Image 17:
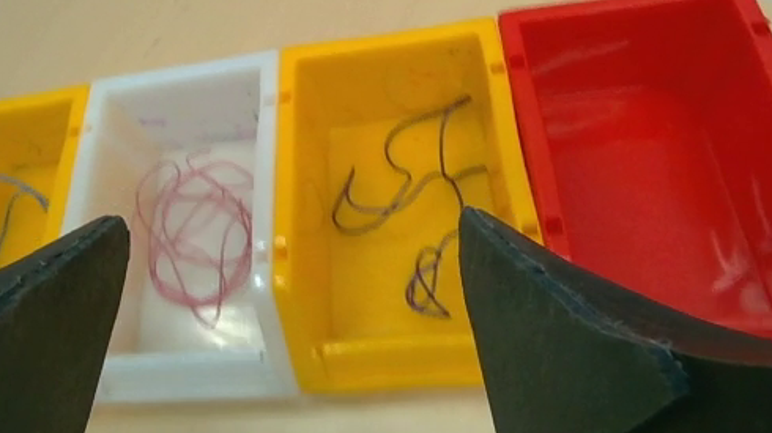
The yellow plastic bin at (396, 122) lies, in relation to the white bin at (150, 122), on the right side of it in the image.
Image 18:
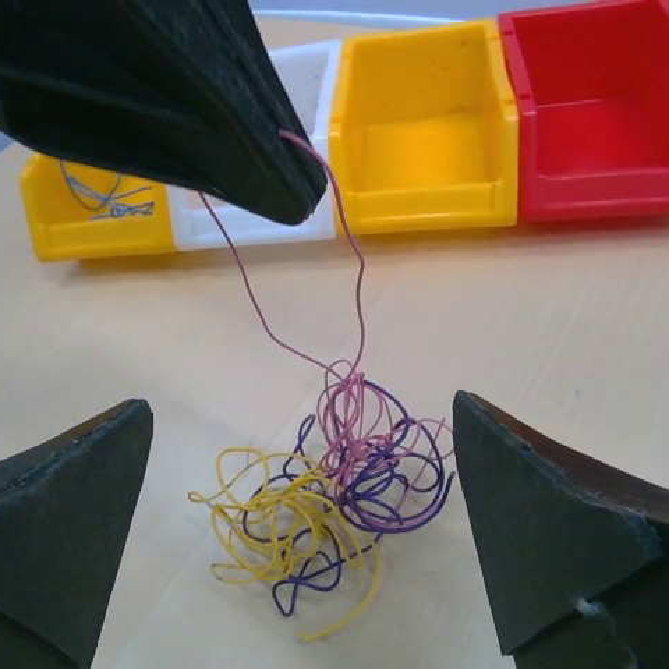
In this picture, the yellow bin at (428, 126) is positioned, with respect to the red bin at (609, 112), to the left.
